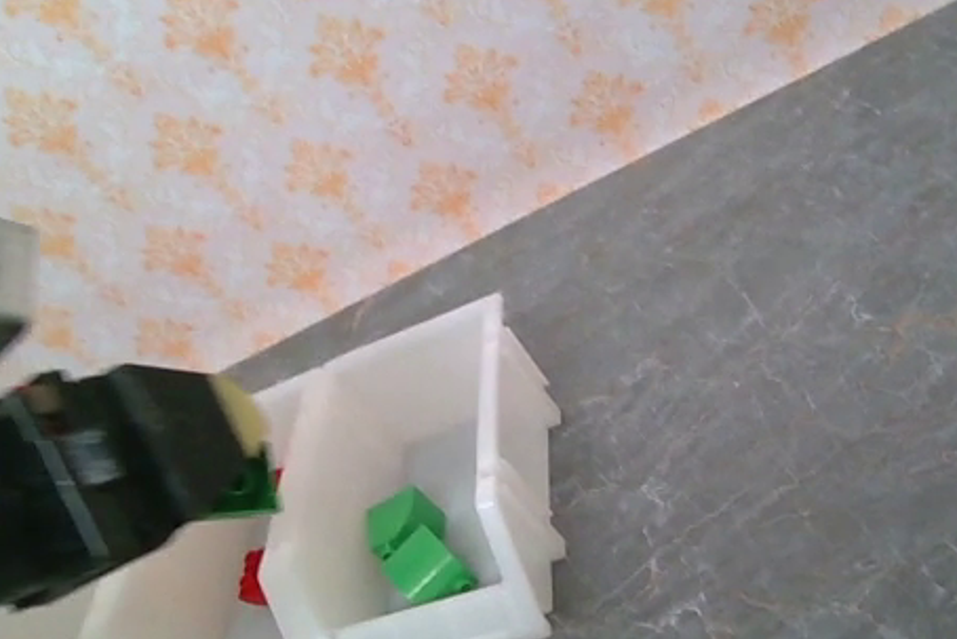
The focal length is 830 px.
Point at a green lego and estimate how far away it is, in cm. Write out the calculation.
Position in the image: (407, 511)
Endpoints: (367, 535), (437, 506)
Size in the image = sqrt((437 - 367)^2 + (535 - 506)^2) = 76 px
Physical size ≈ 4.0 cm
Distance = focal length * physical size / size in the image = 830 * 4.0 / 76 = 43.7 cm
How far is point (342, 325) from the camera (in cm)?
66.6
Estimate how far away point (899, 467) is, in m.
0.369
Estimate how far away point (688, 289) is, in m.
0.505
